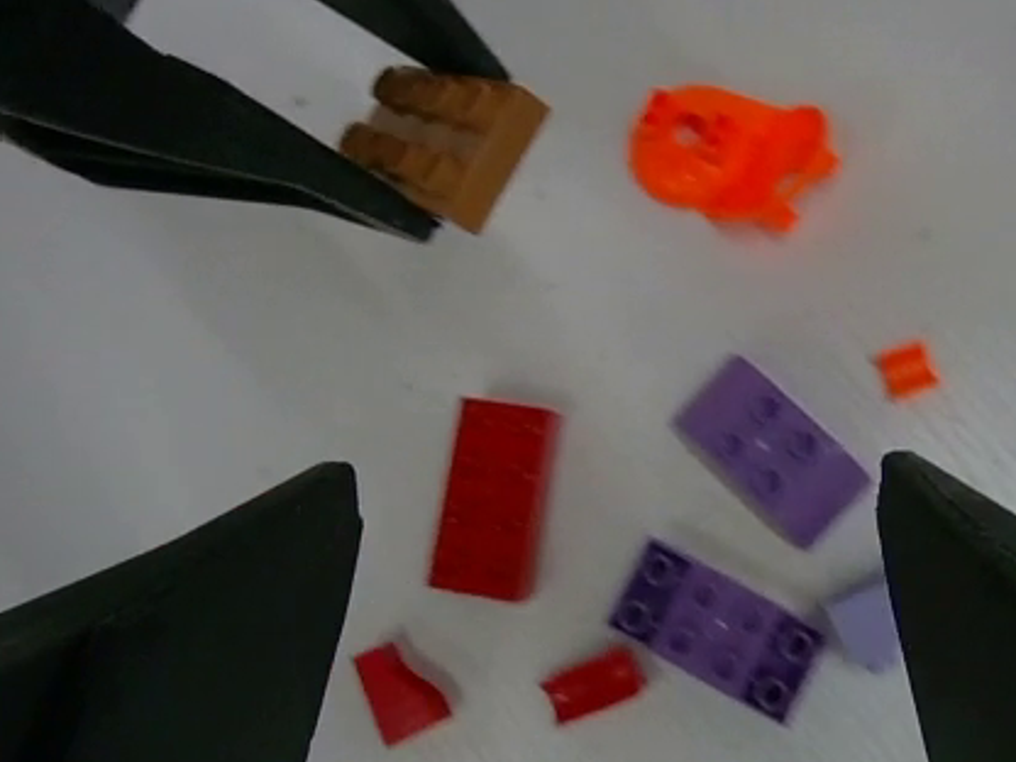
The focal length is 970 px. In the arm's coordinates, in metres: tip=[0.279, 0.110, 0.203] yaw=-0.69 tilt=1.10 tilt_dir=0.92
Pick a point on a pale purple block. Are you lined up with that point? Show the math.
Pale purple block: at (741, 423)
Spot straight below the gripper: (684, 532)
Error right in the picture ≈ 0.019 m
Error up in the picture ≈ 0.033 m
Picture right, in the arm's axes = (cos(yaw), sin(yaw)) = (cos(-0.69), sin(-0.69)) = (0.771, -0.637)
Picture up, in the arm's axes = (-sin(yaw), cos(yaw)) = (0.637, 0.771)
Move = error right × picture right + error up × picture up = 0.019 × (0.771, -0.637) + 0.033 × (0.637, 0.771) = (0.036, 0.013) m
Target = tip + move = (0.279, 0.110) + (0.036, 0.013) = (0.315, 0.123) m
Distance to move = √(0.036² + 0.013²) = 0.038 m
Lined up (within 0.02 m)? 0.038 ≥ 0.02, so no
